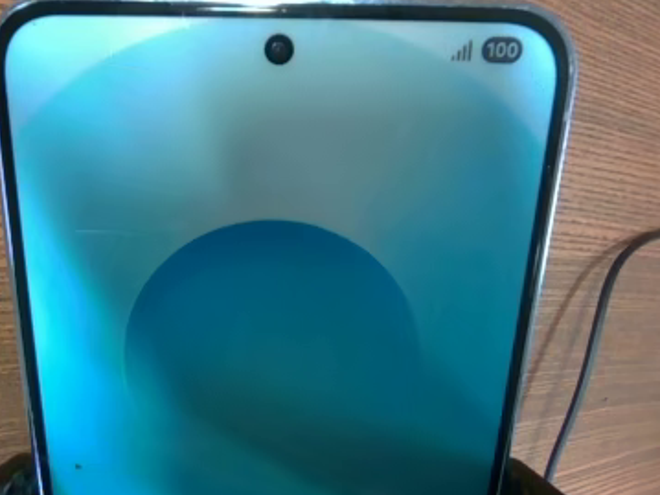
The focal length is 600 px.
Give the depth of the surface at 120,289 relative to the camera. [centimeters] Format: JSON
{"value_cm": 7.5}
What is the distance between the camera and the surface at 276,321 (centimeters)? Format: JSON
{"value_cm": 7.8}
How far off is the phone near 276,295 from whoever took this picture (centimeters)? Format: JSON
{"value_cm": 7.8}
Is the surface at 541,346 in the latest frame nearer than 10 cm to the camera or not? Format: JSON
{"value": false}
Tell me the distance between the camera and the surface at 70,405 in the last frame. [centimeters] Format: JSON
{"value_cm": 7.7}
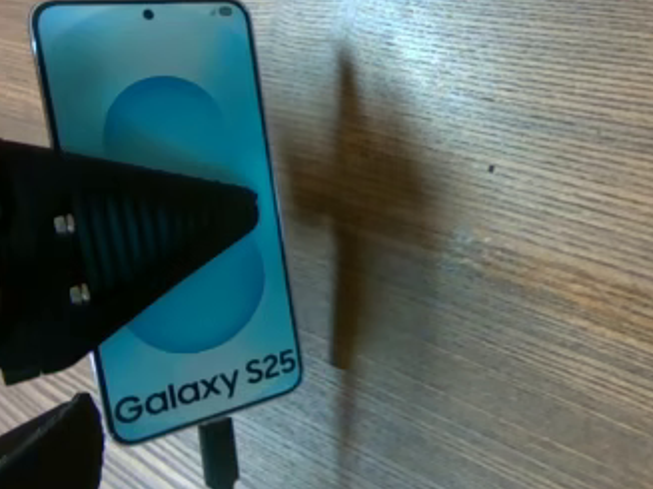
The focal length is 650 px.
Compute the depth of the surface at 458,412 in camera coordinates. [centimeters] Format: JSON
{"value_cm": 22.7}
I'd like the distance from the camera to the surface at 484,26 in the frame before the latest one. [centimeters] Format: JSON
{"value_cm": 7.3}
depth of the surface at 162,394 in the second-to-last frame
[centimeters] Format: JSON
{"value_cm": 7.9}
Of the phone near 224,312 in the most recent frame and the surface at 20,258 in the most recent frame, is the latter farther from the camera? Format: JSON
{"value": false}
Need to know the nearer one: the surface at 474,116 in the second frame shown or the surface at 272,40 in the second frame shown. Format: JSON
{"value": "surface at 474,116 in the second frame shown"}
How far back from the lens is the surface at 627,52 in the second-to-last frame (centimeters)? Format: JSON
{"value_cm": 24.6}
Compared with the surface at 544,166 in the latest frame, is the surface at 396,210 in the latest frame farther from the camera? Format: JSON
{"value": true}
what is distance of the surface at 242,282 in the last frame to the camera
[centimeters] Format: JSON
{"value_cm": 22.8}
